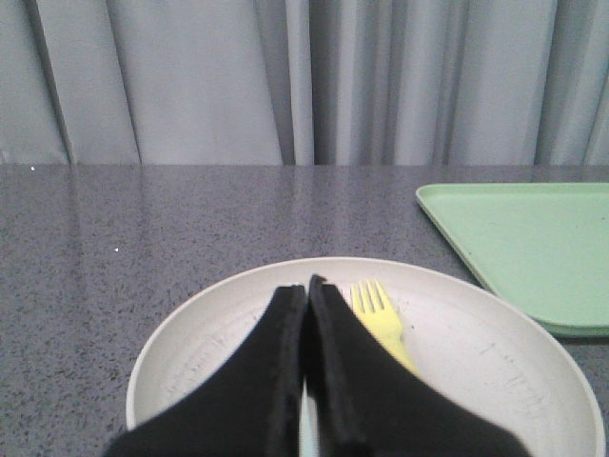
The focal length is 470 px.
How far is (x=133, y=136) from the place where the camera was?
635 millimetres

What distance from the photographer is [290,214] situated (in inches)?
18.42

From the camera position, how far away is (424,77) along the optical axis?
2.028 ft

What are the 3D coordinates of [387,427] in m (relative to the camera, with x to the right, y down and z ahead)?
(0.011, 0.029, 0.061)

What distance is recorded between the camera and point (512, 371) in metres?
0.24

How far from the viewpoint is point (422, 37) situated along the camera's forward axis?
1.966 ft

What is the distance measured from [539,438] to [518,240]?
0.743 feet

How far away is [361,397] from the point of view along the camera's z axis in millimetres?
69

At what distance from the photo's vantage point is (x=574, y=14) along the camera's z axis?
0.60 m

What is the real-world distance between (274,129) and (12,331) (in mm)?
422

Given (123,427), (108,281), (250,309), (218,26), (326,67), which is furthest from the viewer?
(326,67)

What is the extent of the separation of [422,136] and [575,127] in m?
0.21

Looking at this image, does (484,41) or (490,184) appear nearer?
(490,184)

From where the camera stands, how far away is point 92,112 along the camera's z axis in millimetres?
615

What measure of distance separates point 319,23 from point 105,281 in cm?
43.0

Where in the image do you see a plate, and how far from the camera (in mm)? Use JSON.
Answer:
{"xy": [495, 352], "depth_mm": 251}

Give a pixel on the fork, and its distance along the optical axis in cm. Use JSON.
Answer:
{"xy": [381, 316], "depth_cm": 28.0}

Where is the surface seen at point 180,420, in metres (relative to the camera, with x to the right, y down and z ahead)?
(-0.017, 0.028, 0.063)

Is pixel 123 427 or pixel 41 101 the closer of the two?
pixel 123 427
